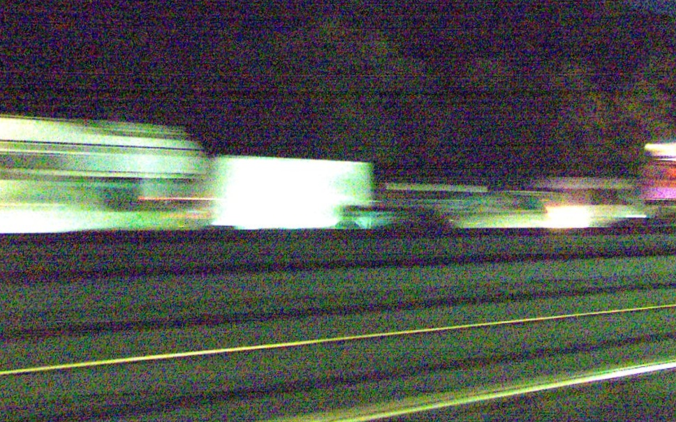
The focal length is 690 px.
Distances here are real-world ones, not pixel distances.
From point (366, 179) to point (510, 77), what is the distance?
237 ft

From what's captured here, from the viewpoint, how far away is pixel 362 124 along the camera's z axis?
52111 mm

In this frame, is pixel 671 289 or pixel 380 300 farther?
pixel 671 289

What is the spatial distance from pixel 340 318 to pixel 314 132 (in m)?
50.9

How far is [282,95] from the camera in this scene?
57335 mm

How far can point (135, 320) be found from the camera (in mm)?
2742

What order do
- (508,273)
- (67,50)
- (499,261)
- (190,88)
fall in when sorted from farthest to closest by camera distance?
(67,50)
(190,88)
(499,261)
(508,273)

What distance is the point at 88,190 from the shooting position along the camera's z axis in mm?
14223

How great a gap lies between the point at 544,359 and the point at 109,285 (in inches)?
92.8

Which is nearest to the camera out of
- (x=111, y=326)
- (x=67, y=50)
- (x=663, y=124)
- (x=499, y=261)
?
(x=111, y=326)

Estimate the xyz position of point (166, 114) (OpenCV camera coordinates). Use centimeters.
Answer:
(-1295, -706, 5307)

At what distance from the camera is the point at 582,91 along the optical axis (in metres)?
70.3

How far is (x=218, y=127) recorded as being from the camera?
5548 centimetres

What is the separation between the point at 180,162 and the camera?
59.2ft

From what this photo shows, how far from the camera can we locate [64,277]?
9.06 ft

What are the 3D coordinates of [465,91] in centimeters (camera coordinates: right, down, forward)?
(1414, -1273, 7534)

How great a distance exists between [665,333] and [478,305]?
5.52 ft

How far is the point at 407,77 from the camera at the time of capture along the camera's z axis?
7074 cm

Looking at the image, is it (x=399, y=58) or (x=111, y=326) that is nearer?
(x=111, y=326)

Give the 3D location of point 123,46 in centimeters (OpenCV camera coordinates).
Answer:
(-1792, -1329, 5869)

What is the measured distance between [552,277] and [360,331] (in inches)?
48.8

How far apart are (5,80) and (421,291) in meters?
66.9
